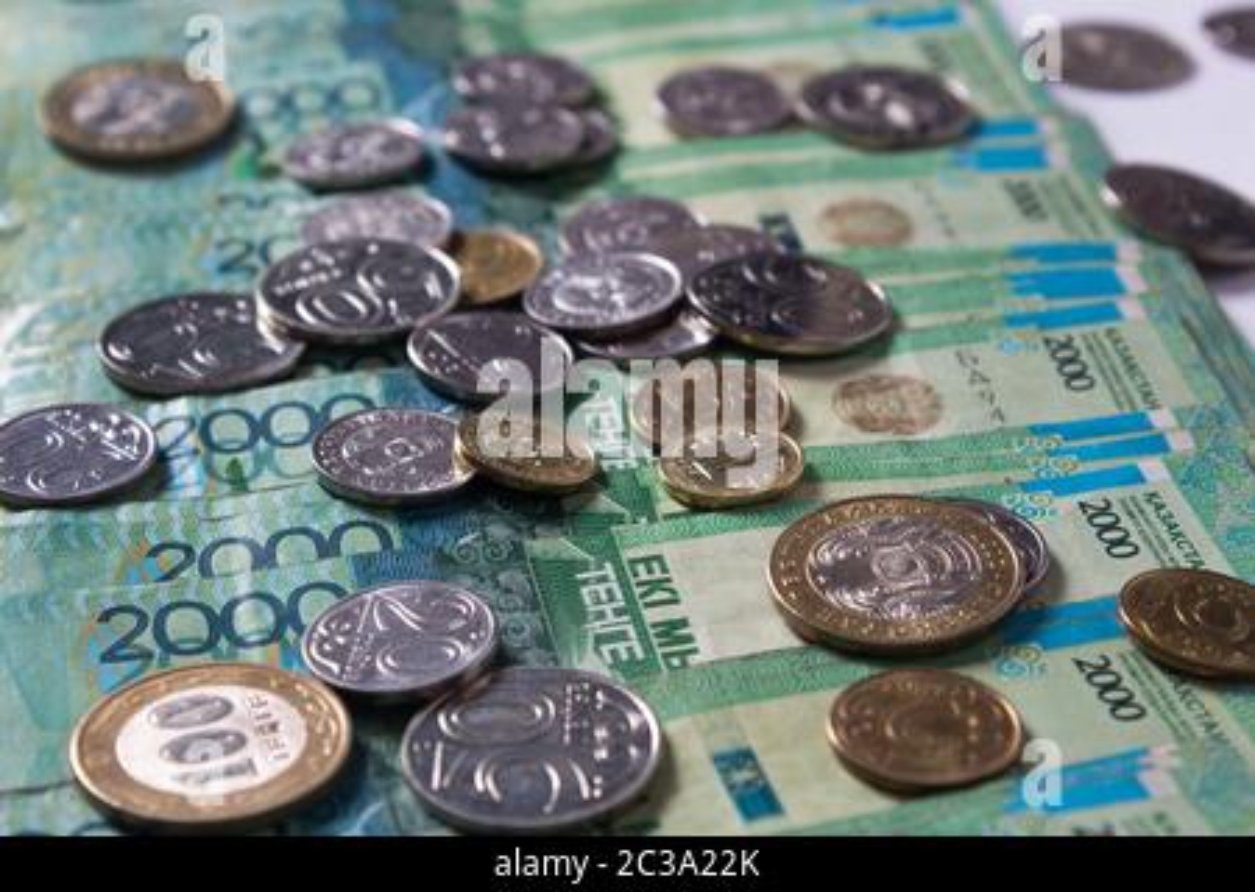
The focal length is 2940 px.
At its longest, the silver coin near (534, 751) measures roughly 0.023 metres.
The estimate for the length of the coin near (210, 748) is 0.025 metres.
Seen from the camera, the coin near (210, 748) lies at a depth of 0.258 metres.
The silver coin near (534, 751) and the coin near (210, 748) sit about 0.028 metres from each other.
